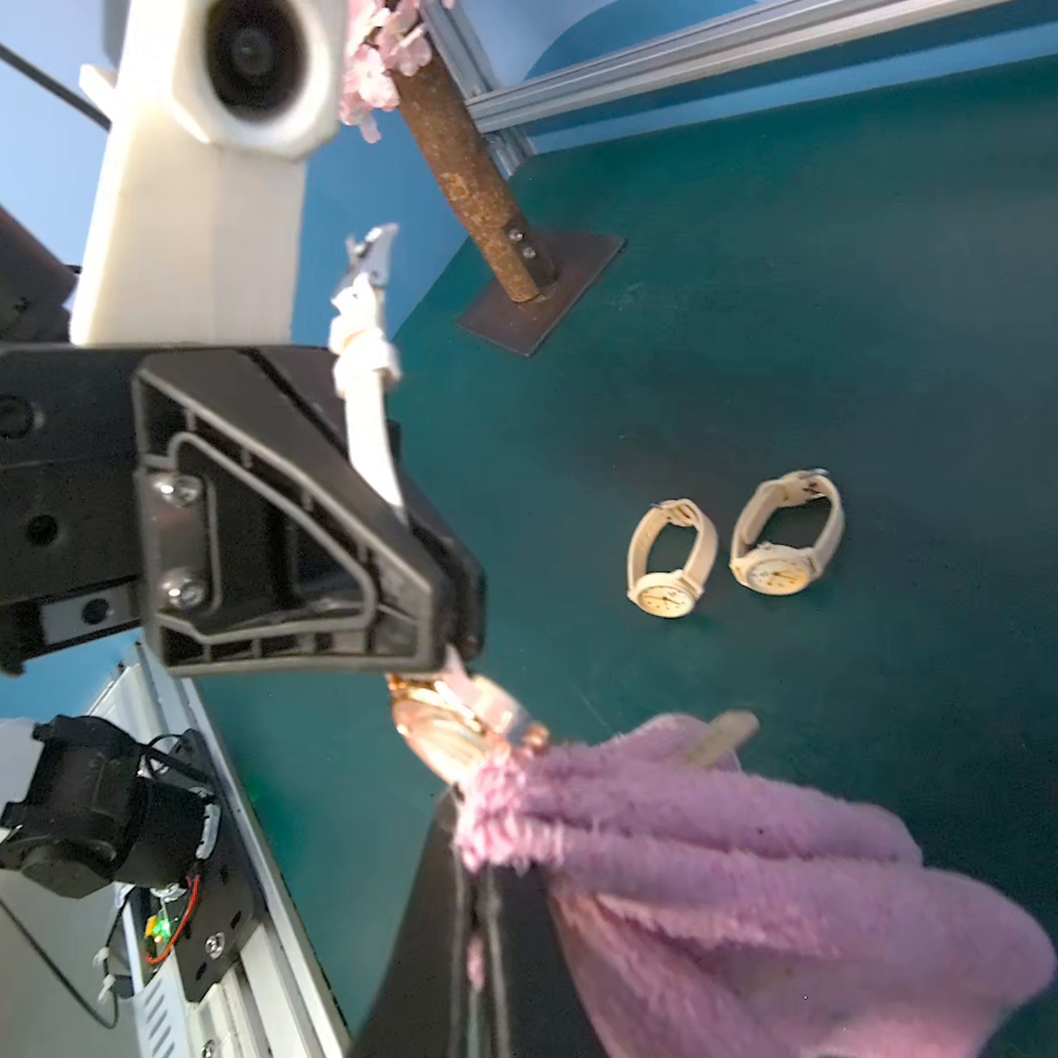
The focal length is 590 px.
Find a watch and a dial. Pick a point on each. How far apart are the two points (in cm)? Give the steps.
Watch: at (665, 592), depth: about 33.1 cm
Dial: at (776, 575), depth: about 31.1 cm
Offset in the image plane: about 5.3 cm
Depth offset = 33.1 - 31.1 = 2.0 cm
Straight-line distance = sqrt(offset in the image plane^2 + depth offset^2) = sqrt(5.3^2 + 2.0^2) = 5.7 cm
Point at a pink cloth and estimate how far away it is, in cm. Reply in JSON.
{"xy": [758, 923], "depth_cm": 9.1}
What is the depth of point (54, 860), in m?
0.370
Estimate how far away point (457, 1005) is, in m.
0.065
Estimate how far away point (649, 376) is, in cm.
46.7
